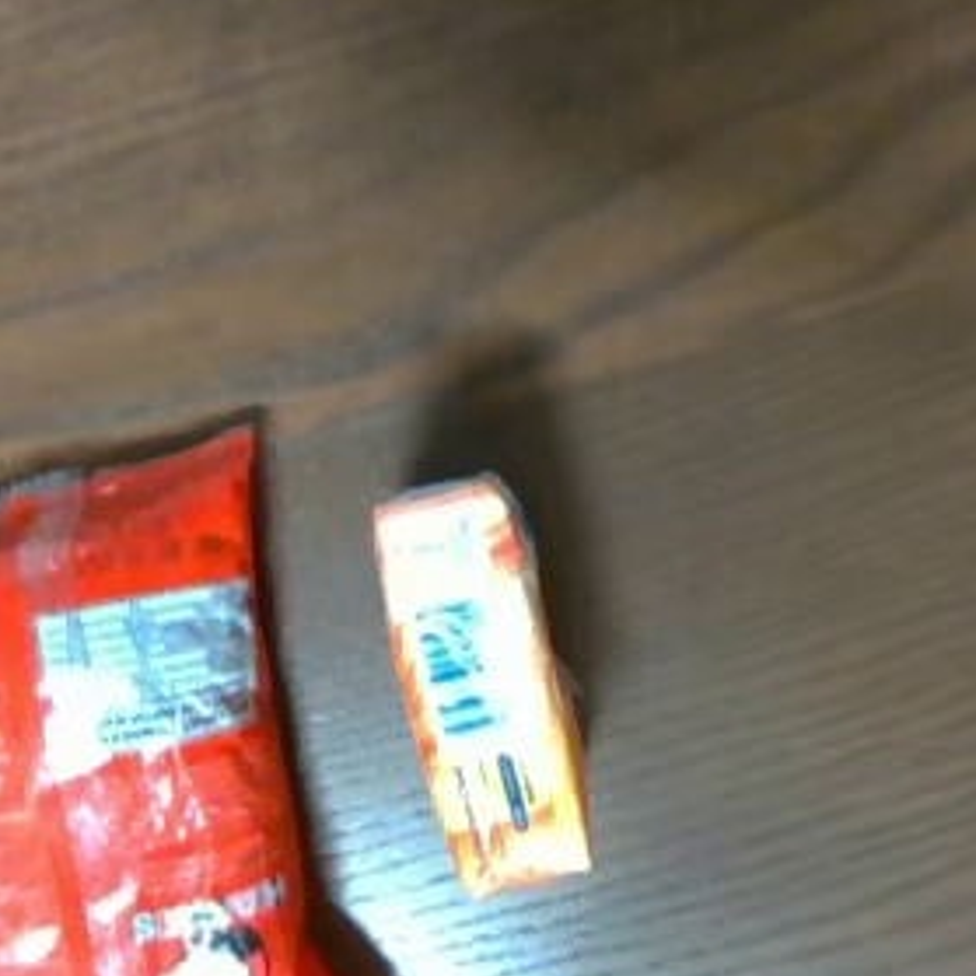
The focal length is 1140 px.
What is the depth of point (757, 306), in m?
0.26
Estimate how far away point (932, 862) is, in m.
0.26
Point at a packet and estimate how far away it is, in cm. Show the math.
Location: (474, 659)
Edges: (433, 489), (533, 882)
Size in the image = sqrt((533 - 433)^2 + (882 - 489)^2) = 406 px
True size: about 7.6 cm
Distance = focal length * true size / size in the image = 1140 * 7.6 / 406 = 21.3 cm
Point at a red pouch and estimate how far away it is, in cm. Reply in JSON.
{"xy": [22, 627], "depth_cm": 23.2}
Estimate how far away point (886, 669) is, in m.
0.26
